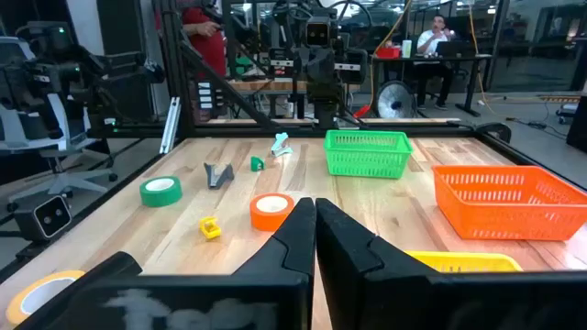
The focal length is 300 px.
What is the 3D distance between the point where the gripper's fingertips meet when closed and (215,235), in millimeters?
298

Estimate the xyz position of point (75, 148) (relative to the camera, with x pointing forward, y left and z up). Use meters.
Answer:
(1.873, 1.367, 0.100)

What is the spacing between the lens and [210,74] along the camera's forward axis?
0.738m

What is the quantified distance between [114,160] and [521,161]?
294.6cm

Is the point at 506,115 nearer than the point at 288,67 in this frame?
No

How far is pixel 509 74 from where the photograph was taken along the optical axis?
13.809ft

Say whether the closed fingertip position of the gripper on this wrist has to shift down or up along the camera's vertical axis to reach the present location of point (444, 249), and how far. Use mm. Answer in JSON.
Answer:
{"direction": "down", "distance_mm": 82}

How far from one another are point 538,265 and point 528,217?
52mm

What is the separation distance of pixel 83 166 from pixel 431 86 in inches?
158.79

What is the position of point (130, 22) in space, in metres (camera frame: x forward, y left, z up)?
(2.588, 1.407, 1.246)

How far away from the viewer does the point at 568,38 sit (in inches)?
157.45

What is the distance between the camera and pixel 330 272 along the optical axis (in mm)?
85

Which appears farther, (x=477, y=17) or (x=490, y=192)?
(x=477, y=17)

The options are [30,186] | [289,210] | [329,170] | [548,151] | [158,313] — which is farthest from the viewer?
[548,151]

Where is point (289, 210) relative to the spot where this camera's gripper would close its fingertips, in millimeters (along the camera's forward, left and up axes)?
(288, 13, -42)

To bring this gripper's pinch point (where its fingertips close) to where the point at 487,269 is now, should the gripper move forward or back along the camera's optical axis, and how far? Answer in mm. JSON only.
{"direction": "forward", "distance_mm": 142}

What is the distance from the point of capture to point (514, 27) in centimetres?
399.4

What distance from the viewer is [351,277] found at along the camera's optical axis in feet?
0.220

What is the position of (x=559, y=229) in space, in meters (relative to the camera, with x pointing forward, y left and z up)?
(0.339, -0.307, -0.074)

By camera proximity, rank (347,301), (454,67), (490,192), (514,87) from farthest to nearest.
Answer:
1. (514,87)
2. (454,67)
3. (490,192)
4. (347,301)

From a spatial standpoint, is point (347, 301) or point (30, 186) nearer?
point (347, 301)

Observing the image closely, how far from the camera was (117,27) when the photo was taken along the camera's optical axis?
261.6 cm

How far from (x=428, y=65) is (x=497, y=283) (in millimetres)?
4184

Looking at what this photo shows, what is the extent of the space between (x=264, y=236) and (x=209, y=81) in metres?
0.515

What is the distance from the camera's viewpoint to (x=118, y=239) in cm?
38.4

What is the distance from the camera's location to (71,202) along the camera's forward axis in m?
2.126

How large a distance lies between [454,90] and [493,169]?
4.388 meters
